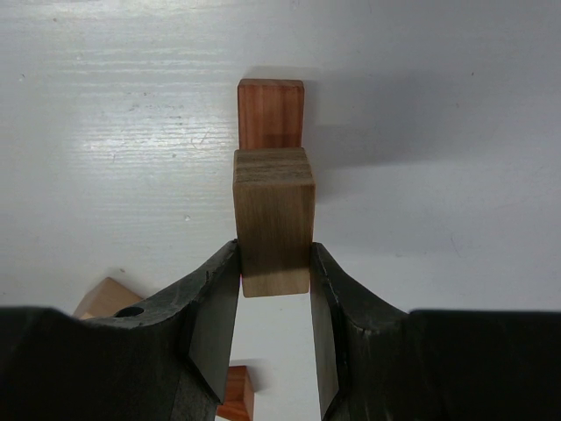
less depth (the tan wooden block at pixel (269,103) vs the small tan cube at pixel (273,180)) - the small tan cube
